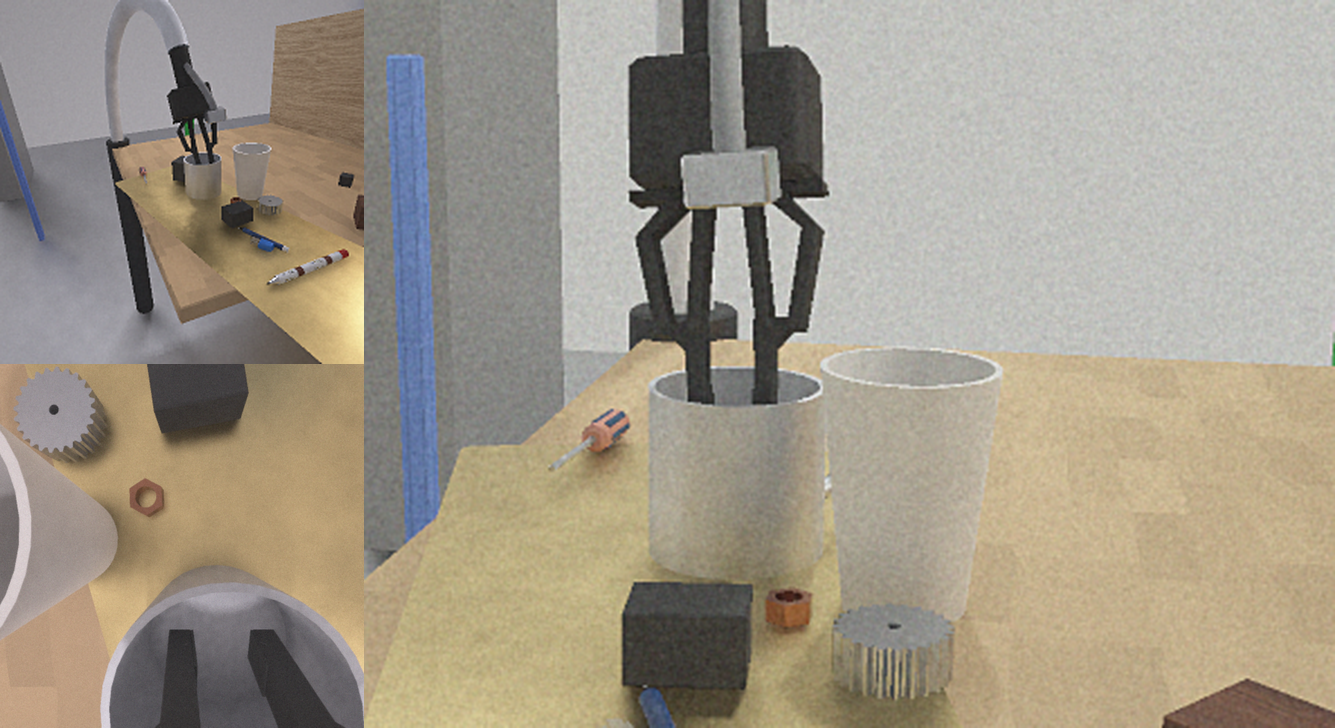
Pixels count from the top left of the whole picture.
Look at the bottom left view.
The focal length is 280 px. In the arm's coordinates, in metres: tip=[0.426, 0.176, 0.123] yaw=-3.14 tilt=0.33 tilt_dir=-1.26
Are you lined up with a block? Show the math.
Block: pixel (197, 394)
Going straight down, the gripper lands at: (213, 608)
Error right in the image ≈ -0.010 m
Error up in the image ≈ 0.114 m
Image right, in the arm's axes = (cos(yaw), sin(yaw)) = (cos(-3.14), sin(-3.14)) = (-1.000, -0.002)
Image up, in the arm's axes = (-sin(yaw), cos(yaw)) = (0.002, -1.000)
Move = error right × image right + error up × image up = -0.010 × (-1.000, -0.002) + 0.114 × (0.002, -1.000) = (0.010, -0.114) m
New position = tip + move = (0.426, 0.176) + (0.010, -0.114) = (0.436, 0.062) m
Distance to move = √(0.010² + (-0.114)²) = 0.114 m
Lined up (within 0.02 m)? 0.114 ≥ 0.02, so no
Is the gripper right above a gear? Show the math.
Gear: pixel (71, 419)
Going straight down, the gripper lands at: (213, 608)
Error right in the image ≈ -0.081 m
Error up in the image ≈ 0.109 m
Image right, in the arm's axes = (cos(yaw), sin(yaw)) = (cos(-3.14), sin(-3.14)) = (-1.000, -0.002)
Image up, in the arm's axes = (-sin(yaw), cos(yaw)) = (0.002, -1.000)
Move = error right × image right + error up × image up = -0.081 × (-1.000, -0.002) + 0.109 × (0.002, -1.000) = (0.081, -0.109) m
New position = tip + move = (0.426, 0.176) + (0.081, -0.109) = (0.507, 0.067) m
Distance to move = √(0.081² + (-0.109)²) = 0.136 m
Lined up (within 0.02 m)? 0.136 ≥ 0.02, so no
